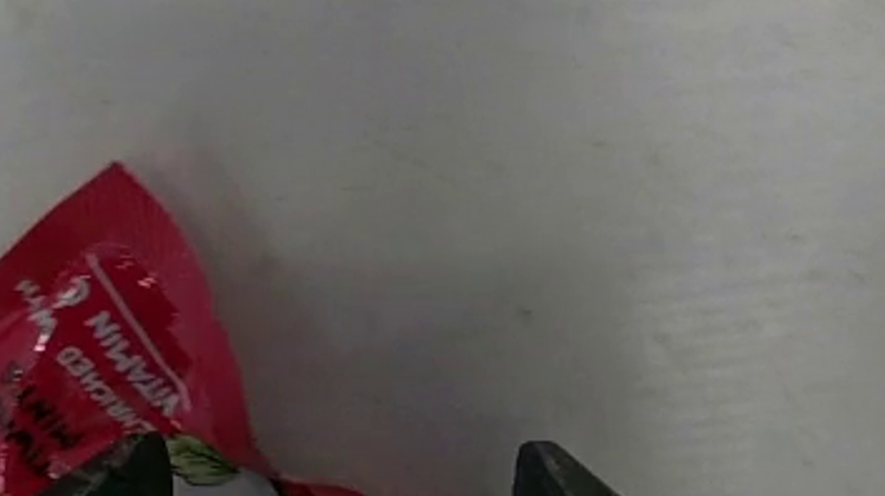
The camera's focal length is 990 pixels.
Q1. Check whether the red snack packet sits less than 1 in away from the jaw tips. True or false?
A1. False

